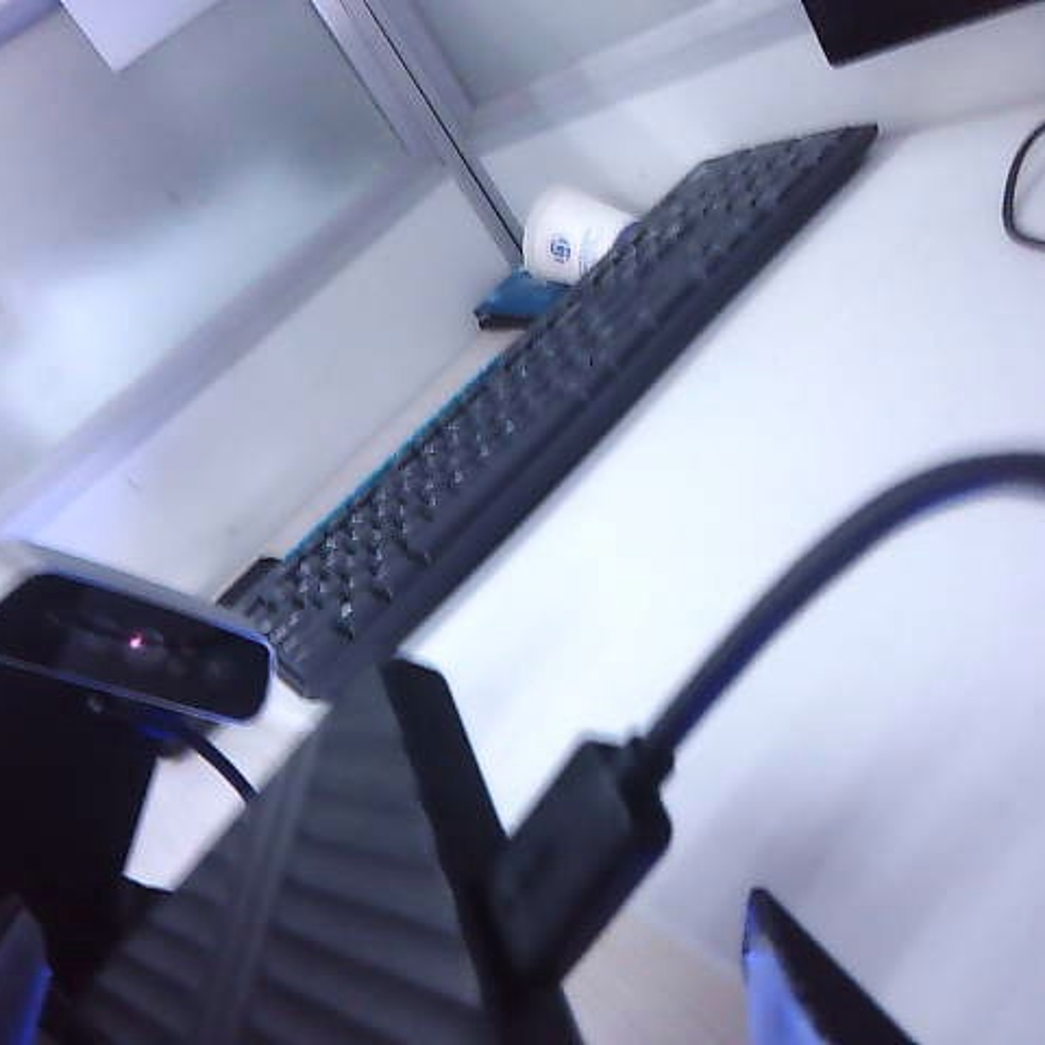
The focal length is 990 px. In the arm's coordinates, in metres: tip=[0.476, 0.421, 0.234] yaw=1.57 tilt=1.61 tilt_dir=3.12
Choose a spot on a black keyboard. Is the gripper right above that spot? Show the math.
Black keyboard: at (416, 527)
Spot straight below the gripper: (502, 1021)
Gap right in the picture ≈ -0.110 m
Gap up in the picture ≈ 0.355 m
Picture right, in the arm's axes = (cos(yaw), sin(yaw)) = (cos(1.57), sin(1.57)) = (0.001, 1.000)
Picture up, in the arm's axes = (-sin(yaw), cos(yaw)) = (-1.000, 0.001)
Move = gap right * picture right + gap up * picture up = -0.110 * (0.001, 1.000) + 0.355 * (-1.000, 0.001) = (-0.355, -0.110) m
New position = tip + move = (0.476, 0.421) + (-0.355, -0.110) = (0.121, 0.311) m
Length of the move = sqrt((-0.355)^2 + (-0.110)^2) = 0.372 m
Lined up (within 0.02 m)? 0.372 >= 0.02, so no
